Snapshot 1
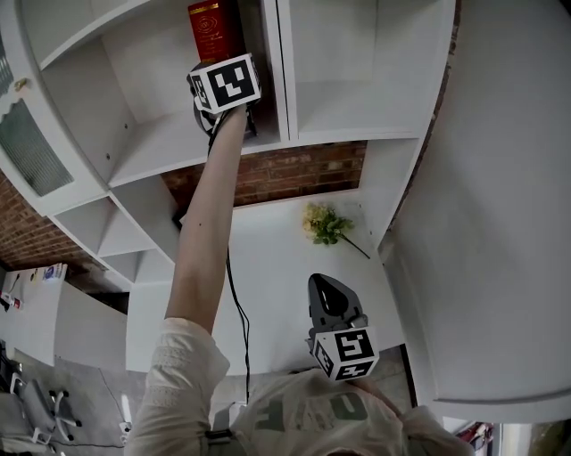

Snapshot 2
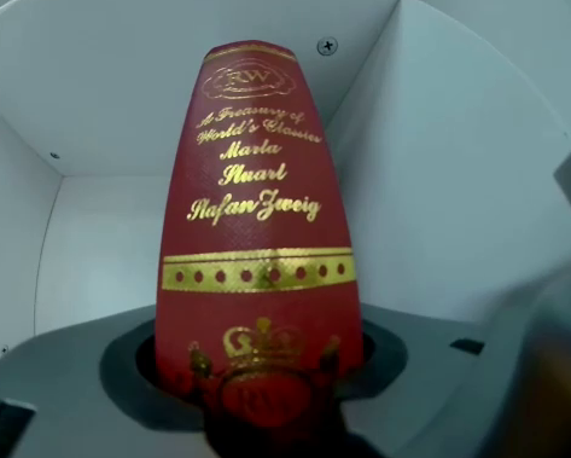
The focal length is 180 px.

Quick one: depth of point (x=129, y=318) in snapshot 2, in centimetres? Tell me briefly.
Close to 6.2 centimetres.
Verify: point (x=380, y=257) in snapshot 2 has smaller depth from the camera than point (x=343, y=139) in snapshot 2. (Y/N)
Y
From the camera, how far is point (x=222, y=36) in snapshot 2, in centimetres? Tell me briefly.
Point (x=222, y=36) in snapshot 2 sits about 7.1 centimetres away.
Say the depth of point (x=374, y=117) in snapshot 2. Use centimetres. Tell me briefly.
11.2 centimetres.
